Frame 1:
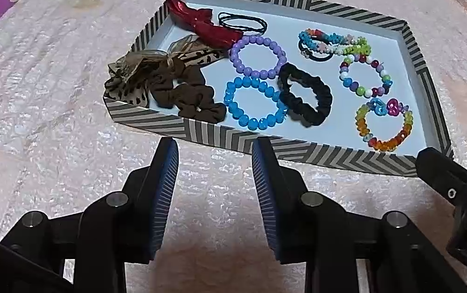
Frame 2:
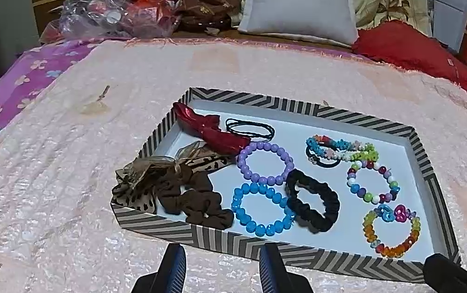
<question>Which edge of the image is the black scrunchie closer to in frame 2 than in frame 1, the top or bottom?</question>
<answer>Bottom</answer>
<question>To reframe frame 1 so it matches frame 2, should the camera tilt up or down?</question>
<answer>Up</answer>
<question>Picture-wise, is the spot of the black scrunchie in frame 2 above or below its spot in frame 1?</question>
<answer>Below</answer>
